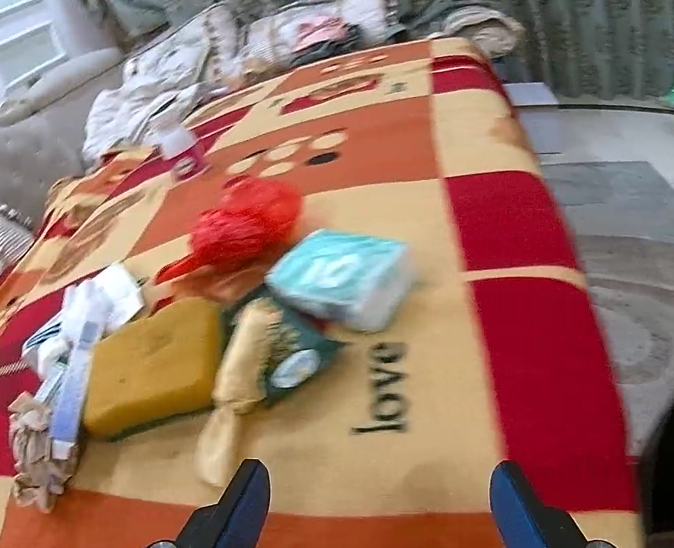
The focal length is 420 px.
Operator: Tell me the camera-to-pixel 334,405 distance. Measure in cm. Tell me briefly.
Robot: Somewhere near 19.2 cm.
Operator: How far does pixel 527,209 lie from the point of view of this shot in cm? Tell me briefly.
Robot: About 26.6 cm.
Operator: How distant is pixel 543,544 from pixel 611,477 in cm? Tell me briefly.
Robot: It's about 8.9 cm.
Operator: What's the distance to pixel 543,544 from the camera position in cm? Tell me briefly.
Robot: The depth is 6.5 cm.
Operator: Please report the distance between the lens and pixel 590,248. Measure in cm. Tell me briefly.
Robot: 88.6 cm or so.
